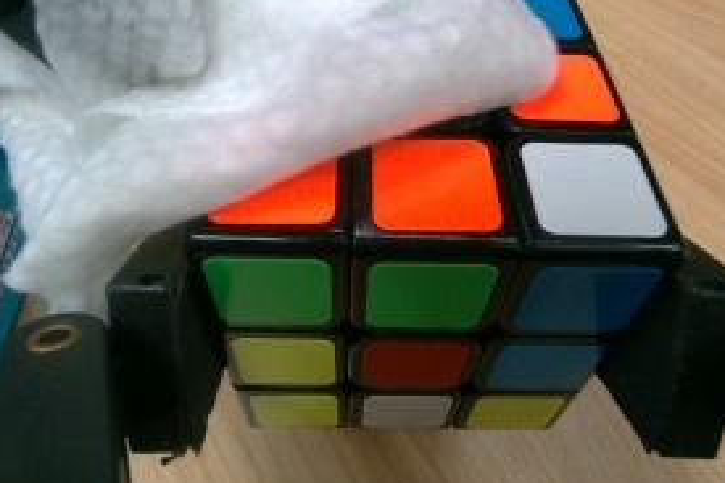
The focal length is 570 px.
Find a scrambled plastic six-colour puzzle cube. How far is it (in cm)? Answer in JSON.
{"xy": [428, 275], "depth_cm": 7.0}
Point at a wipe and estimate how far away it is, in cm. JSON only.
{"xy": [278, 25], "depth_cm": 7.5}
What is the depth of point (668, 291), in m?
0.071
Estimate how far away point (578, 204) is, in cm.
7.1
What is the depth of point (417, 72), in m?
0.076
